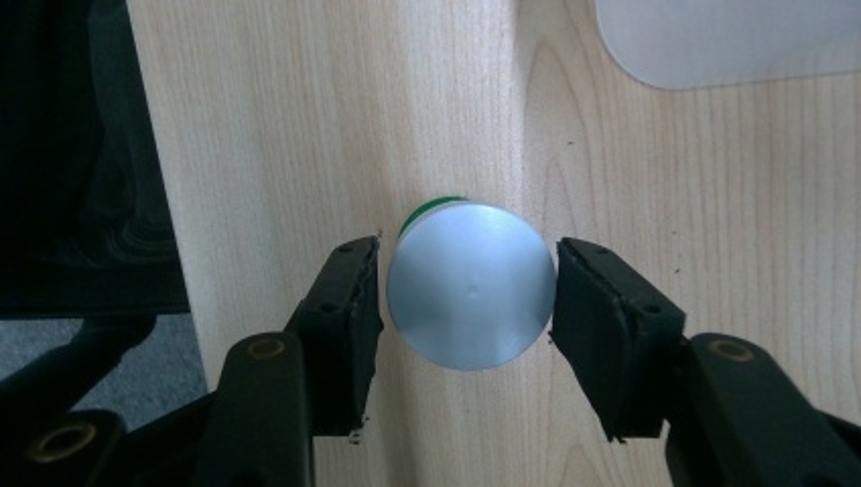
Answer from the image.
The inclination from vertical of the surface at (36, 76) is 32°.
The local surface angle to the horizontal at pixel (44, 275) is 17°.
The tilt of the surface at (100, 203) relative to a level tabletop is 61°.
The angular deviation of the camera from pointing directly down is 9°.
